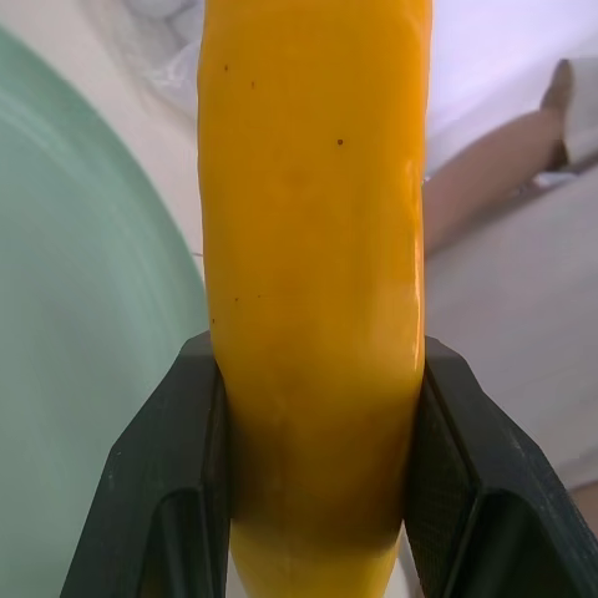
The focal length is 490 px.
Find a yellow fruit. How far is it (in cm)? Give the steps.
Position in the image: (314, 84)
Endpoints: (208, 298), (422, 298)
Span in the image = 422 − 208 = 214 px
Real span ≈ 3.0 cm
Depth = focal length × real span ÷ span in the image = 490 × 3.0 ÷ 214 = 6.9 cm
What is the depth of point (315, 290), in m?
0.065
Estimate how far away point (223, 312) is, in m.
0.070
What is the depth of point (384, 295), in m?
0.065
